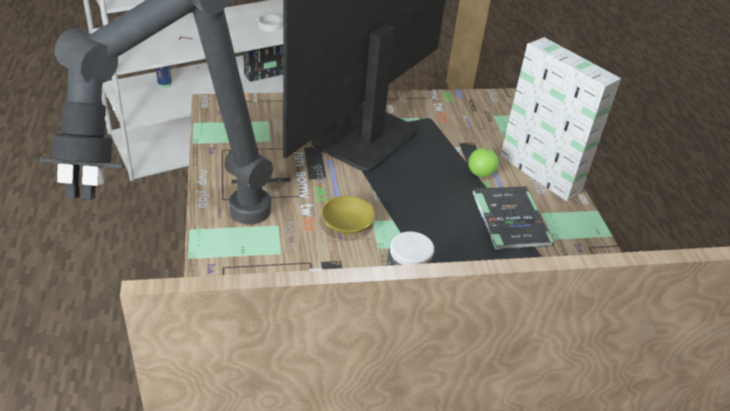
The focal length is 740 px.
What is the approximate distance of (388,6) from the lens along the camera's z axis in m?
1.53

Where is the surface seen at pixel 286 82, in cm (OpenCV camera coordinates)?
(-14.2, -22.2, 133.7)

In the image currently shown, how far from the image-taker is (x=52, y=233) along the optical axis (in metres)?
2.47

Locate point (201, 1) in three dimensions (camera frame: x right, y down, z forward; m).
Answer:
(-0.239, -0.299, 1.084)

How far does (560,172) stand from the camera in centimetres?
157.4

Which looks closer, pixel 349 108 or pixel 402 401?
pixel 402 401

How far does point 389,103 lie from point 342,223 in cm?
46.4

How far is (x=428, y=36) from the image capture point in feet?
5.76

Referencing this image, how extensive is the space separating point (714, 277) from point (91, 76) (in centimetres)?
88.8

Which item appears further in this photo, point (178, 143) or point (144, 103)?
point (178, 143)

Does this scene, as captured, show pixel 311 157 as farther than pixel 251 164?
Yes

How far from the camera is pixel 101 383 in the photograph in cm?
204.7

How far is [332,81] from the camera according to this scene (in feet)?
4.83

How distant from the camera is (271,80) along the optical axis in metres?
2.87

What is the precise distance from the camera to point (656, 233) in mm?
2704

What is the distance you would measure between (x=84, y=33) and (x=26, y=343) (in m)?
1.34

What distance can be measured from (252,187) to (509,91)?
826 millimetres
